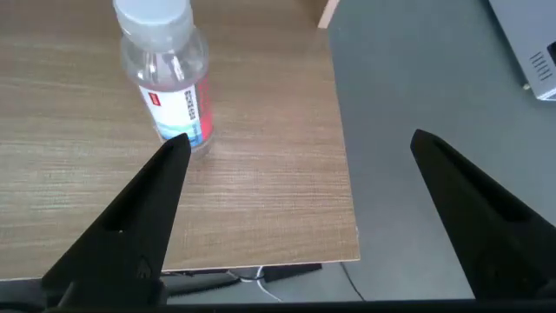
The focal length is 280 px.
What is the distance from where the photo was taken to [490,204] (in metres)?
0.081

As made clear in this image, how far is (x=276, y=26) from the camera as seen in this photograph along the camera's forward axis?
41.4 cm

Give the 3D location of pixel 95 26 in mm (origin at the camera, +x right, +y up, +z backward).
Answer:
(-226, 161, -353)

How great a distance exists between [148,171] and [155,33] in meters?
0.094

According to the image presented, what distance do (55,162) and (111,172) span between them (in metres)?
0.056

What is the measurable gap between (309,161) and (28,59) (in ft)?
1.135

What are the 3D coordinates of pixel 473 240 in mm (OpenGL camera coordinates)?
(58, -25, -83)

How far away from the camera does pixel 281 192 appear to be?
0.338 meters

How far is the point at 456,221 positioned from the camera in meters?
0.091

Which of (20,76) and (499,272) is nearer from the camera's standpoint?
(499,272)

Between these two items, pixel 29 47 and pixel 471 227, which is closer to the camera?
pixel 471 227

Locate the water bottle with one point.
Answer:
(169, 78)

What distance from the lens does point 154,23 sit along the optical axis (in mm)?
148

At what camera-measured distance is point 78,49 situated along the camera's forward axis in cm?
33.8

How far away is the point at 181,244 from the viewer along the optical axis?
29.5 centimetres

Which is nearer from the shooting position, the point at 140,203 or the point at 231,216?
the point at 140,203

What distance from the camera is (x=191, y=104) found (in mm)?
209

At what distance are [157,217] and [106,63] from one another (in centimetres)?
32.8
